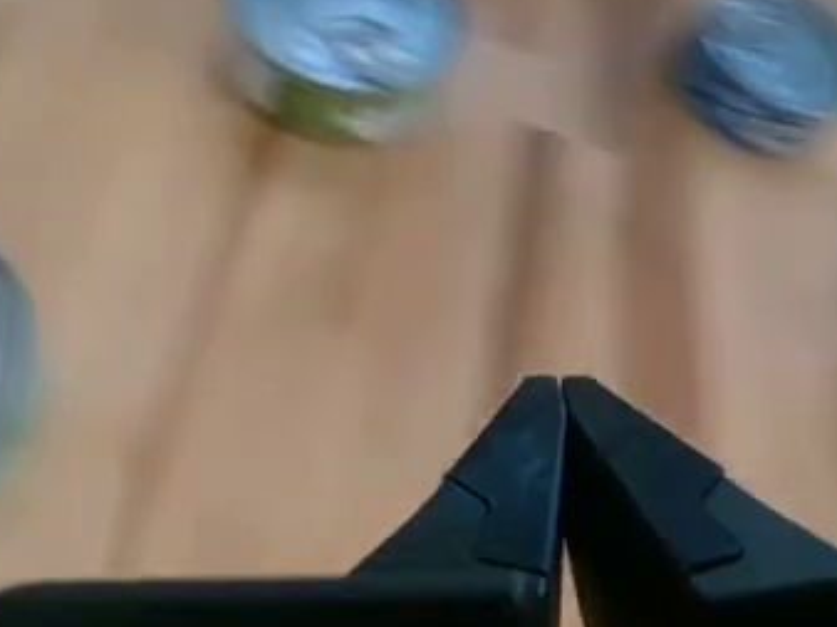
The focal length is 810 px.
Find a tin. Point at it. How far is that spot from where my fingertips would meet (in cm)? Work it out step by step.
Where the fingertips would meet: at (574, 411), depth ≈ 10.9 cm
Tin: at (347, 18), depth ≈ 28.3 cm
Ahead = object depth − fingertip depth = 28.3 − 10.9 = 17.4 cm
Right of the fingertips ≈ -6.3 cm
Down from the fingertips ≈ -10.8 cm
Total distance = √(ahead² + right² + down²) = √(17.4² + (-6.3)² + (-10.8)²) = 21.4 cm
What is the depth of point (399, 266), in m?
0.282
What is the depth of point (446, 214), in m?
0.299
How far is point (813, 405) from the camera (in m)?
0.313
